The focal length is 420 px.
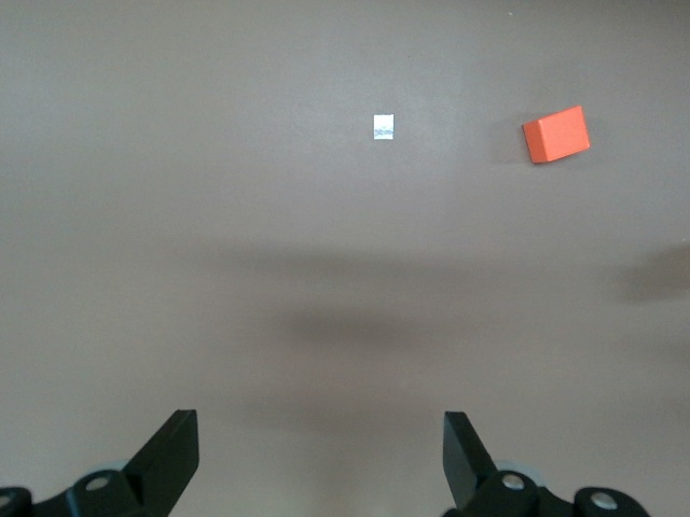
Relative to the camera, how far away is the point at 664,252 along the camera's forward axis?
0.537 metres

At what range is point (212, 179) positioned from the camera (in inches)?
21.36

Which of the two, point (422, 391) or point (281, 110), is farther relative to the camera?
point (422, 391)

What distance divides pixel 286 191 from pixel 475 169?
24.3cm

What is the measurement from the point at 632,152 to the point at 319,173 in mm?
391

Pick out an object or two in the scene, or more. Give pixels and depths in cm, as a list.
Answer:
- small pale tag (382, 126): 52.1 cm

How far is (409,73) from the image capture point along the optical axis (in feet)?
1.664

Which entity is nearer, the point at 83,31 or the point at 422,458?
the point at 83,31

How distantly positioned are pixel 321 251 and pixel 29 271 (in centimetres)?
41.2

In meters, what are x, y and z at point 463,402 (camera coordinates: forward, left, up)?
(0.589, -0.162, -0.197)

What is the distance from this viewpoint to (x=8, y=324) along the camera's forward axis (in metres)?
0.596

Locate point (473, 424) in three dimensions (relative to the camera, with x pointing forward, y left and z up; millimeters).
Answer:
(595, -180, -232)

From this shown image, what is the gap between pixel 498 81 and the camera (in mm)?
505

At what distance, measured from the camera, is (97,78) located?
0.523 m

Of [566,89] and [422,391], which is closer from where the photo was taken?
[566,89]

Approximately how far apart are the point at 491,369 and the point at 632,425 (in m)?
0.220

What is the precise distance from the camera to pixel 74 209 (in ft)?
1.832

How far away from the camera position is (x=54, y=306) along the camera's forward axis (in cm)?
58.7
